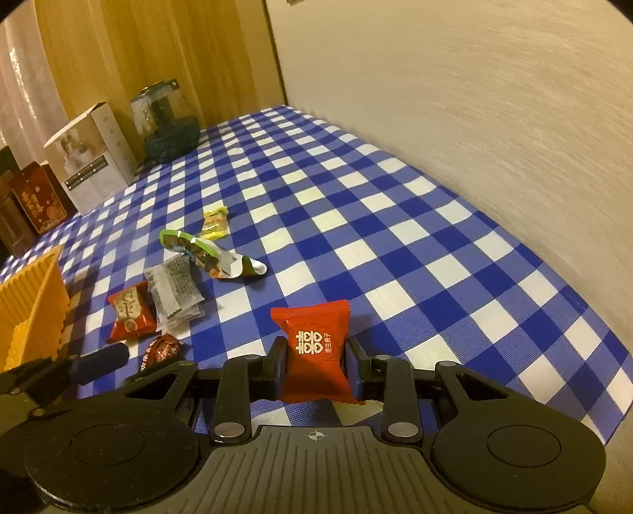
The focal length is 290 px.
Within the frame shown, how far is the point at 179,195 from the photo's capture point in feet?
1.32

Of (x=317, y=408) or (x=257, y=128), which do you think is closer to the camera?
(x=317, y=408)

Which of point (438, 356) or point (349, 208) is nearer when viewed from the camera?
point (438, 356)

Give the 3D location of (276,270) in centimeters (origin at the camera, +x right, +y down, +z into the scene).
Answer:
(-3.4, -0.3, 25.4)

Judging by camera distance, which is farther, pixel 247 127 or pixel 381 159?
pixel 247 127

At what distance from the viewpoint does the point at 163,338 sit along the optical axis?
0.21 metres

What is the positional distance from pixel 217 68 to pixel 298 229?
527mm

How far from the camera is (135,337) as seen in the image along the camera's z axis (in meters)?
0.23

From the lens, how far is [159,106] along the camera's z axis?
0.43 metres

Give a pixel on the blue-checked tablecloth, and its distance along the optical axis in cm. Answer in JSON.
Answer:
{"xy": [396, 222], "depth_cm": 27.0}

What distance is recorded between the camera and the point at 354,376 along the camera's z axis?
4.18 inches

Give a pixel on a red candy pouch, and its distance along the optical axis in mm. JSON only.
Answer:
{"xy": [315, 352], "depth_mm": 134}

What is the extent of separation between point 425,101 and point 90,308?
1.439 ft

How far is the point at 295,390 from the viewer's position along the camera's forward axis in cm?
12.9

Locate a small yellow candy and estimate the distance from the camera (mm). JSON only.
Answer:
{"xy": [216, 223], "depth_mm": 304}

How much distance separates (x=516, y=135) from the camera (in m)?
0.18

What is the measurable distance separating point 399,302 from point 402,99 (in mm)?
243

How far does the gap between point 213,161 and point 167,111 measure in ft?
0.51

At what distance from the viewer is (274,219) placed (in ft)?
1.01

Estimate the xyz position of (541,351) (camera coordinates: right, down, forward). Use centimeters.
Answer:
(15.3, 5.3, 15.4)
